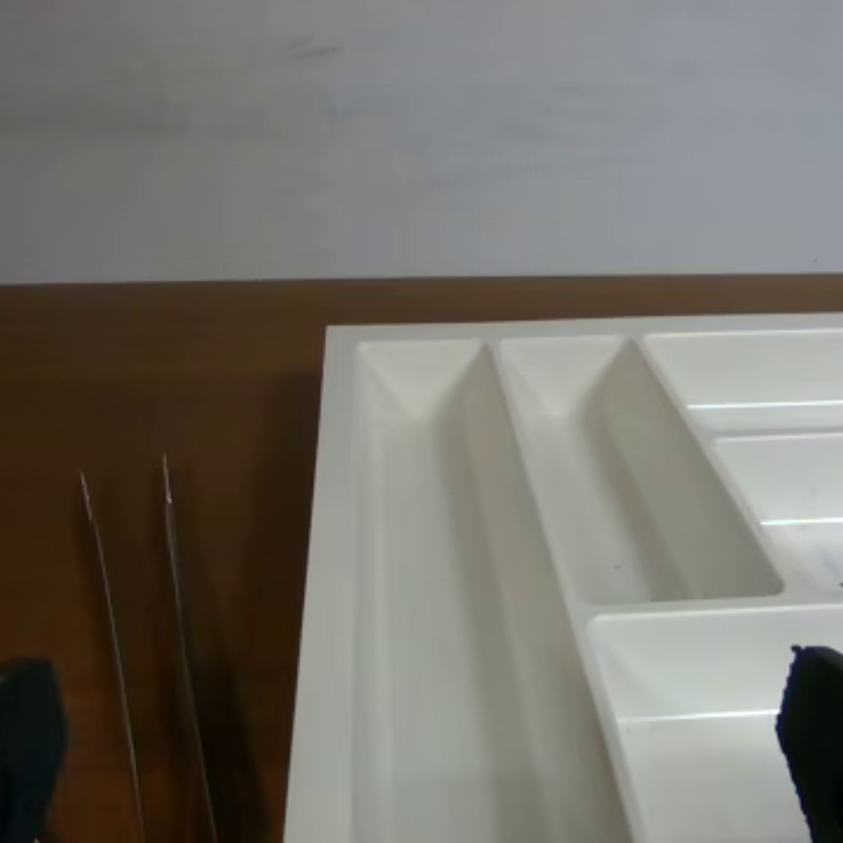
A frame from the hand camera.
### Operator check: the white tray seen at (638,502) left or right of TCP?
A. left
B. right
B

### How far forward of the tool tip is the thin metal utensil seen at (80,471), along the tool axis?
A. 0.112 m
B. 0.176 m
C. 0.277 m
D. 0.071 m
C

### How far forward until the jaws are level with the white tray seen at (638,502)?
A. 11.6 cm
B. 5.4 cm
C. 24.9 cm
C

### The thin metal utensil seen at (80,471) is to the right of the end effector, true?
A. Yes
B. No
B

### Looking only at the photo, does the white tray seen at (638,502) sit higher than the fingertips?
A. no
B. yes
B

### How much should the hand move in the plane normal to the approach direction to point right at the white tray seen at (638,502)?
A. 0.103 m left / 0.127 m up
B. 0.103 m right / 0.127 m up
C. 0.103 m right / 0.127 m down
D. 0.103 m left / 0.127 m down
C

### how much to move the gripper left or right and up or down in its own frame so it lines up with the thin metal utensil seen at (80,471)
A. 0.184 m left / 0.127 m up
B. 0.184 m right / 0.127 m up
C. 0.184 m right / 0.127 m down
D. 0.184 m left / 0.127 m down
D

